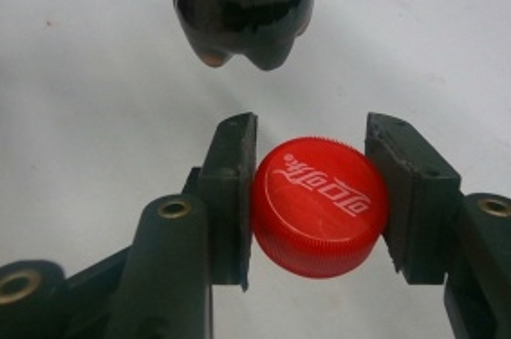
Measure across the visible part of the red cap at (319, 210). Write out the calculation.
Actual span ≈ 3.1 cm
Opposite edges: (319, 137), (319, 278)
Span in pixels = 278 - 137 = 141 px
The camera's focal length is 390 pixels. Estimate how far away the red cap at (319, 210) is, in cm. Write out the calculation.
Depth = focal length × actual span / span in pixels = 390 × 3.1 / 141 = 8.6 cm
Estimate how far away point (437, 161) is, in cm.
7.8
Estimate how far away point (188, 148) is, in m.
0.233
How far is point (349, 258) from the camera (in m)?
0.077
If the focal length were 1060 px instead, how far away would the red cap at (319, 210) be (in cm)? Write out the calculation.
Depth = focal length × actual span / span in pixels = 1060 × 3.1 / 141 = 23.3 cm
